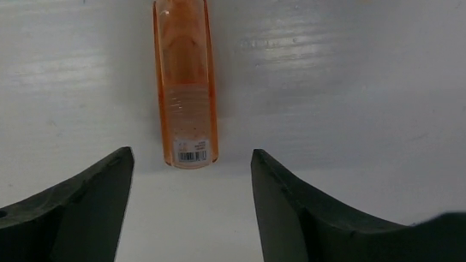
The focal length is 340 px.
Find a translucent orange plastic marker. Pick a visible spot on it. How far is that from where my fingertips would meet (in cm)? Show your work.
Where the fingertips would meet: at (190, 157), depth ≈ 14.9 cm
Translucent orange plastic marker: at (186, 82), depth ≈ 13.8 cm
Forward = object depth - fingertip depth = 13.8 - 14.9 = -1.1 cm
Right of the fingertips ≈ -0.1 cm
Down from the fingertips ≈ -3.2 cm
Total distance = √(forward² + right² + down²) = √((-1.1)² + (-0.1)² + (-3.2)²) = 3.4 cm
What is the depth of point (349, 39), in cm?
14.3
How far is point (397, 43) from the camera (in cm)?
14.5
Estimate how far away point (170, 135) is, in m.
0.15
